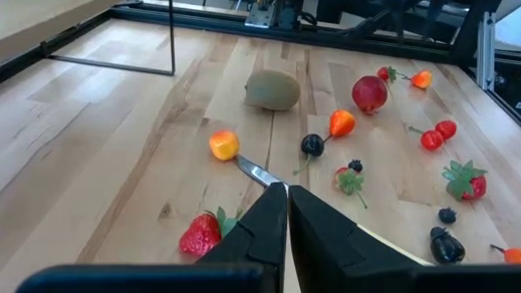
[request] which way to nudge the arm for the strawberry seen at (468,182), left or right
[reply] right
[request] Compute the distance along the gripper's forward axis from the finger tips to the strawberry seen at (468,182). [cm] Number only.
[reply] 19.3
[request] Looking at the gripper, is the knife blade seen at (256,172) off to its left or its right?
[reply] left
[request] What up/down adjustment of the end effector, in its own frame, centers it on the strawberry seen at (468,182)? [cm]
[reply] down: 9.3
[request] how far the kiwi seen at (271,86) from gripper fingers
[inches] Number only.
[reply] 12.5
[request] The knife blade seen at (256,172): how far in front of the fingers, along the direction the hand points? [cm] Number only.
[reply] 20.1
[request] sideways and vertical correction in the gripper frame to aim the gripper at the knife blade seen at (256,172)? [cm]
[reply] left: 1.2, down: 8.6
